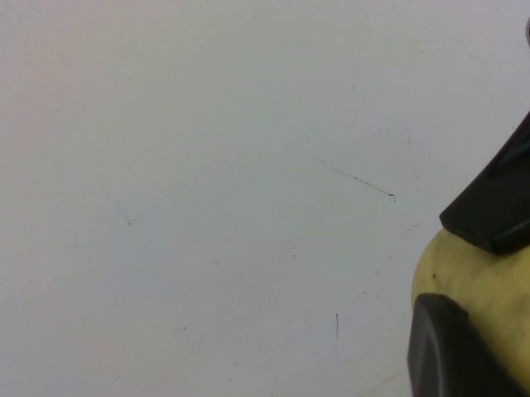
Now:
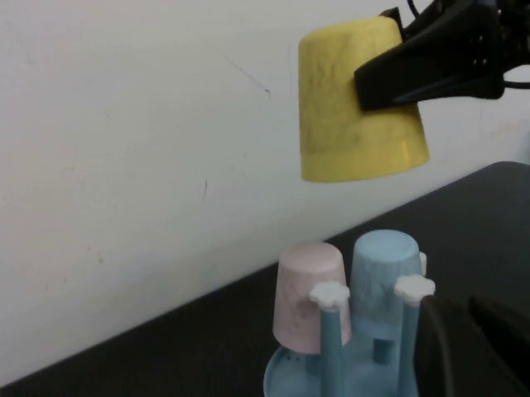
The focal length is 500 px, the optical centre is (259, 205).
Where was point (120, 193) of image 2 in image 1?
[235, 363]
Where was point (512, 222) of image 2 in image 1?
out of view
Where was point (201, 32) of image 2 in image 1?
[298, 165]
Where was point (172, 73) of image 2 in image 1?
[273, 215]
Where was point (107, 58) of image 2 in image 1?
[202, 217]
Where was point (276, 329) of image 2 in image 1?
out of view
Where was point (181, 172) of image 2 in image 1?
[300, 323]
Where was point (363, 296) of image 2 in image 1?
out of view
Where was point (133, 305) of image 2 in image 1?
out of view
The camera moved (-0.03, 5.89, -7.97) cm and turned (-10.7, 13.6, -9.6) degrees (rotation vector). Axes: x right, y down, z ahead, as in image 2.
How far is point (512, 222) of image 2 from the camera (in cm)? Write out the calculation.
In image 1: out of view, so can't triangulate
Depth ≈ 79.6 cm
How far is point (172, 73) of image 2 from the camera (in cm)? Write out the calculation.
In image 1: (273, 215)
Lens distortion: small
With the camera's turn undone = (273, 215) rotated by (10.7, -13.6, 9.6) degrees = (158, 112)
Disparity in y = 112 - 73 = 39 px
Pixels from centre = 112 - 205 = -93 px
Depth = (focal length · move down - pixels from centre · move ahead) / disparity = (500 · 5.89 - (-93) · (-7.97)) / 39 = (2945 - 741.21) / 39 = 2203.79 / 39 = 56.5 cm
